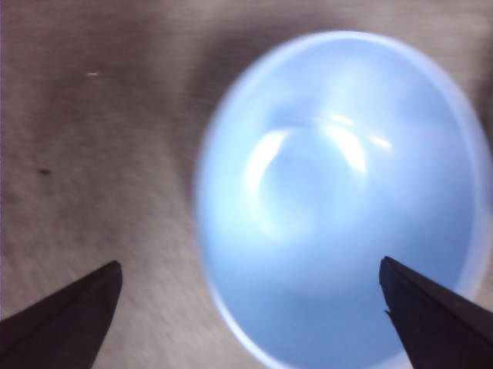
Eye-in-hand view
Is the gripper's aim off the blue bowl at (339, 200) by no more than 1 inch?
[a] No
[b] Yes
Answer: [a] No
How far to go forward till I'm level with the blue bowl at (339, 200)?
[a] 12.0 inches
[b] 6.0 inches
[c] 3.0 inches
Answer: [c] 3.0 inches
